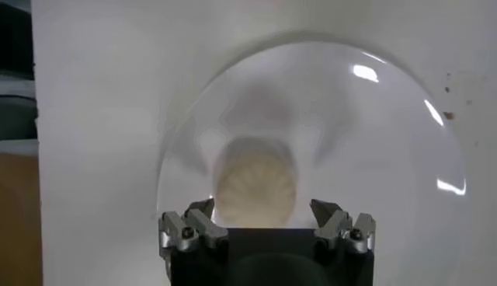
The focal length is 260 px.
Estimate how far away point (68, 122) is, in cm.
26.8
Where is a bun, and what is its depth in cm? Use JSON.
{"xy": [256, 187], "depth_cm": 26.5}
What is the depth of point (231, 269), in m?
0.127
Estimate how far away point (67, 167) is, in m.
0.267
